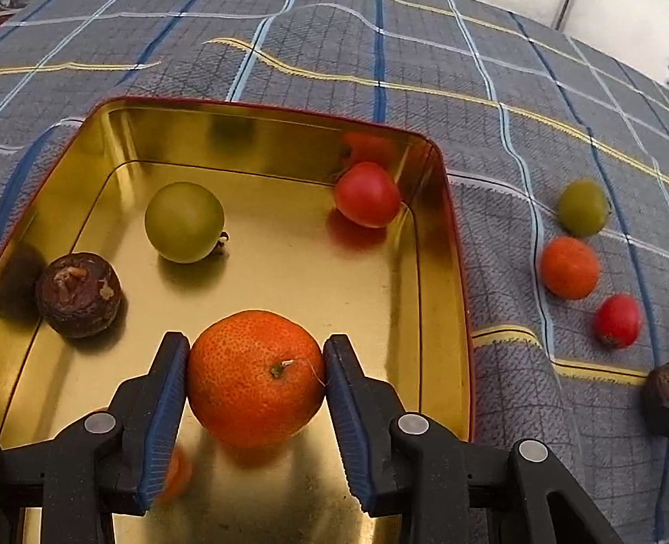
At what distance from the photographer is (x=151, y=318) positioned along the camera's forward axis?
17.5 centimetres

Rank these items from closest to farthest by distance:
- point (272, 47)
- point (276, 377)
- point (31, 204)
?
point (276, 377) → point (31, 204) → point (272, 47)

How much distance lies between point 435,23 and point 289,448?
44.2 centimetres

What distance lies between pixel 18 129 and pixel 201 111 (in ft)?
0.53

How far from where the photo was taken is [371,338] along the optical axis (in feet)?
0.63

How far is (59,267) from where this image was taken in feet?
0.48

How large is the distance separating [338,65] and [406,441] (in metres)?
0.30

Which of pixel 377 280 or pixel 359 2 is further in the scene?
pixel 359 2

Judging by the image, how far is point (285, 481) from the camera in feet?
0.49

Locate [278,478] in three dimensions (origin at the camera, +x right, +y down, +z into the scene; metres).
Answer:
(-0.019, 0.082, 0.150)

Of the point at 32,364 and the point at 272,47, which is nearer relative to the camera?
the point at 32,364

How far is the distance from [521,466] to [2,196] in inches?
9.52

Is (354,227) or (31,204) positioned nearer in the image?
(31,204)

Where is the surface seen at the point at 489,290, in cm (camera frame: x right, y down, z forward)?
(7.6, 1.0, 19.4)

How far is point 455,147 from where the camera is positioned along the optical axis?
0.27 m

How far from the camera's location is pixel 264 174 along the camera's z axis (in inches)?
8.88

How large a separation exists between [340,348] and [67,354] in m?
0.13

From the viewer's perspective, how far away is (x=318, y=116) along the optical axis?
0.19m

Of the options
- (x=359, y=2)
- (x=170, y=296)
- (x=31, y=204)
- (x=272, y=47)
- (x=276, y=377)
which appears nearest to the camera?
(x=276, y=377)

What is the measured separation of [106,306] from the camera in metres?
0.15

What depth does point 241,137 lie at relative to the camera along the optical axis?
20.2cm

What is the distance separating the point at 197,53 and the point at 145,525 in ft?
0.94

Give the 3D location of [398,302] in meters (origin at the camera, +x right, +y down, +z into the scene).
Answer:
(0.031, 0.015, 0.203)
